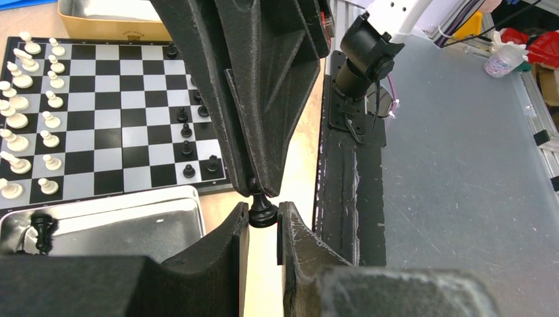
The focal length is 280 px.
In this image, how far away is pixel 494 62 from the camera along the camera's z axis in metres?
0.70

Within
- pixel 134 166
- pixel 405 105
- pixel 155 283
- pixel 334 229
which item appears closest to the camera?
pixel 155 283

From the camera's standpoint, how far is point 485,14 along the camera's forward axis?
71.0 cm

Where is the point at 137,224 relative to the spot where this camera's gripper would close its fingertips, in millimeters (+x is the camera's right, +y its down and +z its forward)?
(-174, 54, 201)

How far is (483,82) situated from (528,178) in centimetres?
25.7

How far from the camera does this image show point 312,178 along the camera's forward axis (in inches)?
17.72

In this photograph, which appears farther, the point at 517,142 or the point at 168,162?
the point at 517,142

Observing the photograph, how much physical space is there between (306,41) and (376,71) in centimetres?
34.0

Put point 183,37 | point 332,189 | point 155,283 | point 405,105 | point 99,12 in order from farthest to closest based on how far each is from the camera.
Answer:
point 405,105 > point 99,12 > point 332,189 > point 183,37 > point 155,283

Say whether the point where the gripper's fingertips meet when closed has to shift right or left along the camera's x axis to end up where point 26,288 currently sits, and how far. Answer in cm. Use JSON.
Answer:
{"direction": "left", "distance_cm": 2.1}

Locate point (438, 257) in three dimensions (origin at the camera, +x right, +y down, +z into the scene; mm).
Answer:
(240, 148, 435)

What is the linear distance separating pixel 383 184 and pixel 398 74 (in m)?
0.28

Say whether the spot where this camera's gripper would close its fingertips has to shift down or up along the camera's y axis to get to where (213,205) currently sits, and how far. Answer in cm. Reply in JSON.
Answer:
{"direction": "down", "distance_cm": 3.6}

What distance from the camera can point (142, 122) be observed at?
398 millimetres

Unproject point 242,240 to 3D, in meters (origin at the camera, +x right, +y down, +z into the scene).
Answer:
(-0.014, 0.026, 0.095)

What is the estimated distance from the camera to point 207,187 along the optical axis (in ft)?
1.25

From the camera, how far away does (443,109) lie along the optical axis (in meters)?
0.60

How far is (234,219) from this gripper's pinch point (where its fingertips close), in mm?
35

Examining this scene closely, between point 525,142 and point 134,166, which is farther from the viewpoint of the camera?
point 525,142

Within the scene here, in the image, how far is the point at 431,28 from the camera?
2.353 feet

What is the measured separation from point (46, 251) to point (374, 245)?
410mm

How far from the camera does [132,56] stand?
1.465 feet

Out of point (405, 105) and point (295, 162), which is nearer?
point (295, 162)

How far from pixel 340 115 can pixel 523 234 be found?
390 millimetres

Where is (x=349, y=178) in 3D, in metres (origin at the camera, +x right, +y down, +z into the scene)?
(0.107, 0.028, 0.462)

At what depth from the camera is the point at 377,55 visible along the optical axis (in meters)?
0.42

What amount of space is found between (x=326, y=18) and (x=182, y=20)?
7.5 centimetres
